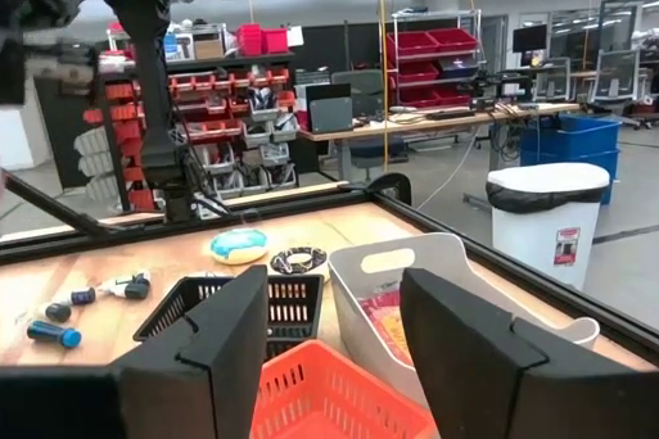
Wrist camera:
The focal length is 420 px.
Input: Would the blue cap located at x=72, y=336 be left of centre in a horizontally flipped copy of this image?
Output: No
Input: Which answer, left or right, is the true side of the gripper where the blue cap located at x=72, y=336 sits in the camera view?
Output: Left
